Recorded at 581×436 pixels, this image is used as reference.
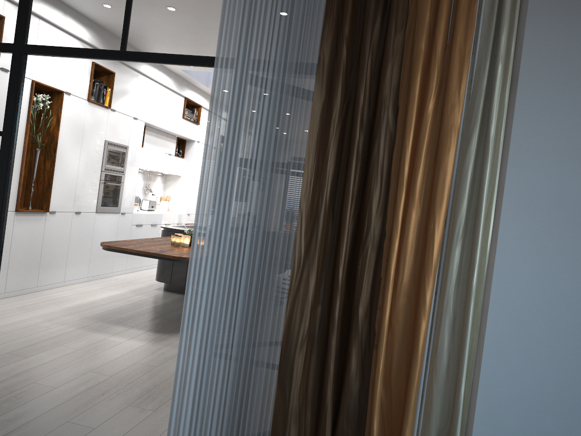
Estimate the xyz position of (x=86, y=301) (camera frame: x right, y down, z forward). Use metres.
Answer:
(-2.36, 1.11, 5.81)

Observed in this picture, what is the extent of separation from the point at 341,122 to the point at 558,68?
3.08 feet

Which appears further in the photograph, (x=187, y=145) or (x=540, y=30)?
(x=187, y=145)

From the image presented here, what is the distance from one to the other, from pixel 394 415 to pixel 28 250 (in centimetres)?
498

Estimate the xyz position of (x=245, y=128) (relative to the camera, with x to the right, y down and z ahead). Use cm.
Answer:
(-21, -36, 240)

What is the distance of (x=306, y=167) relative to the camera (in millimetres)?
2165

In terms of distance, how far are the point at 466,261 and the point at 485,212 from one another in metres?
0.23

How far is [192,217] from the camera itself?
397 inches

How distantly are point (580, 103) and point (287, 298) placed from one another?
1.51m

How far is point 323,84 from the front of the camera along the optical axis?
2.20 meters

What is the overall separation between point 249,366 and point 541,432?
4.20 ft

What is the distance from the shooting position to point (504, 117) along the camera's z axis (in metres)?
2.12

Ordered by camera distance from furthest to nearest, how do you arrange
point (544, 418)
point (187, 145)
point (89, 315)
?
1. point (187, 145)
2. point (89, 315)
3. point (544, 418)

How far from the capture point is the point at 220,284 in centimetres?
240

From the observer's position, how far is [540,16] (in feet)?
7.07

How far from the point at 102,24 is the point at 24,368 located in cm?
248

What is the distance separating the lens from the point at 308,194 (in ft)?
7.11

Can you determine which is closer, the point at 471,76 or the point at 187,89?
the point at 471,76

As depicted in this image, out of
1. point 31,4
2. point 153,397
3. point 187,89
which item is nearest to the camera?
point 31,4

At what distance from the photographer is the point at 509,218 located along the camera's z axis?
216 centimetres

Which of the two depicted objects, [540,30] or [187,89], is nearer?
[540,30]

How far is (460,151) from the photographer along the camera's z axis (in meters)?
2.16

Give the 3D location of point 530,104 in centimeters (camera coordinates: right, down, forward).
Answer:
(103, -43, 215)
